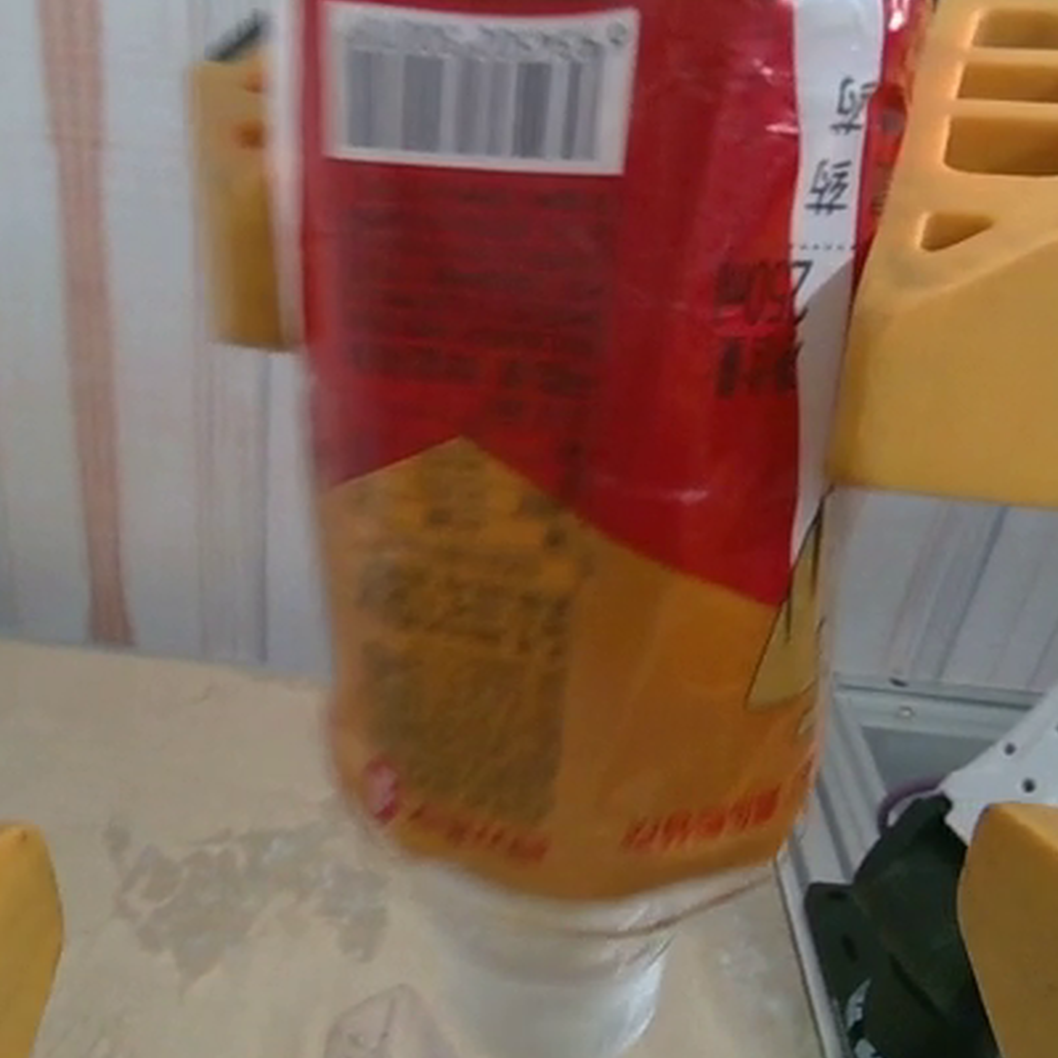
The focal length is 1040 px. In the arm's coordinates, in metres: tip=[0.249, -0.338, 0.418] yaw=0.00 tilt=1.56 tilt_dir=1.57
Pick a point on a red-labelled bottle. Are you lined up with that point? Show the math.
Red-labelled bottle: pixel (555, 433)
Where the gripper would land if lowered vertically: (499, 855)
Error right in the image ≈ 0.001 m
Error up in the image ≈ 0.006 m
Image right, in the arm's axes = (cos(yaw), sin(yaw)) = (cos(0.00), sin(0.00)) = (1.000, 0.000)
Image up, in the arm's axes = (-sin(yaw), cos(yaw)) = (0.000, 1.000)
Move = error right * image right + error up * image up = 0.001 * (1.000, 0.000) + 0.006 * (0.000, 1.000) = (0.001, 0.006) m
Goal = tip + move = (0.249, -0.338) + (0.001, 0.006) = (0.250, -0.332) m
Distance to move = sqrt(0.001^2 + 0.006^2) = 0.006 m
Lined up (within 0.02 m)? 0.006 < 0.02, so yes
